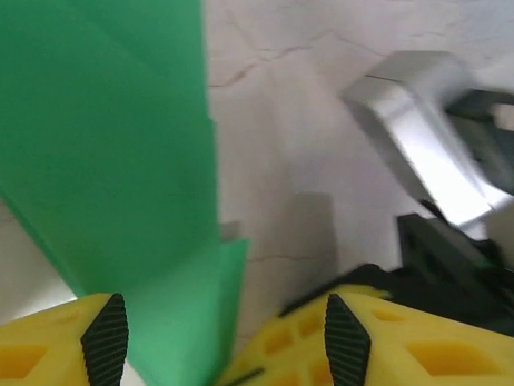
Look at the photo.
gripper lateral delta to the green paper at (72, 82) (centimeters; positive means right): -3.5
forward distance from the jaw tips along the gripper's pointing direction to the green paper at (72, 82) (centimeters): 2.9
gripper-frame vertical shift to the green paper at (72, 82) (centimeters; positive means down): -4.2
